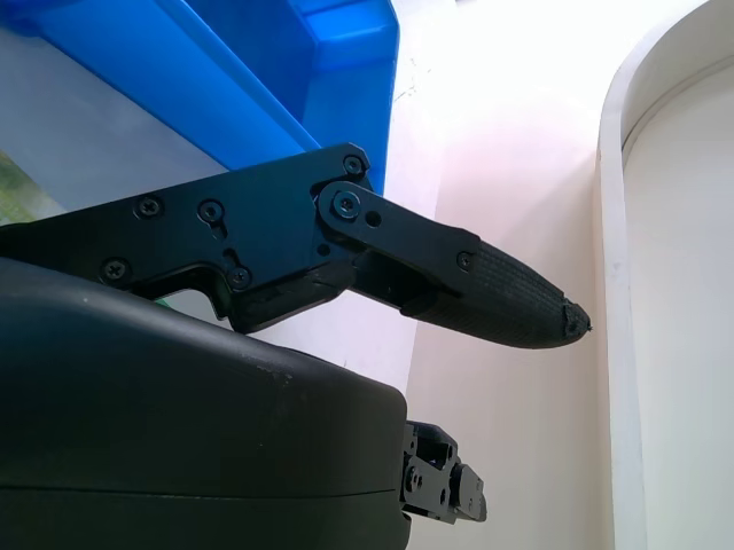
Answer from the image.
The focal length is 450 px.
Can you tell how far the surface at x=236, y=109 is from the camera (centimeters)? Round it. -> Around 21 centimeters.
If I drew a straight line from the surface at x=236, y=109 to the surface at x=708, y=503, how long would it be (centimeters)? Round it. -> Around 89 centimeters.
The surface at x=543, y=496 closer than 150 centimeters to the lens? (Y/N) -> Y.
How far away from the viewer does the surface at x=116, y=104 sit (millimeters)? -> Around 220 millimeters.
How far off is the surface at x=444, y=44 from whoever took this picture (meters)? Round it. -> Around 0.74 meters.
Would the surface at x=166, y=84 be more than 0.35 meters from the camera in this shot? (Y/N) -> N.
